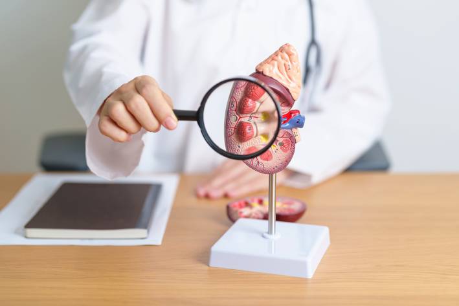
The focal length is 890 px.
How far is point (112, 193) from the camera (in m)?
1.23
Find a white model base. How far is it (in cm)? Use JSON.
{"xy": [271, 251], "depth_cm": 100.2}
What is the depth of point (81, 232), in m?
1.10
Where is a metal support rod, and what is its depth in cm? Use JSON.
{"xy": [272, 205], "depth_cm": 103.5}
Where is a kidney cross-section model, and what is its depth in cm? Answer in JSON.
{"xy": [262, 107], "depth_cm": 95.6}
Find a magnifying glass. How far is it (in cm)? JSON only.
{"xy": [237, 118], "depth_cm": 98.3}
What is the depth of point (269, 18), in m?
1.44
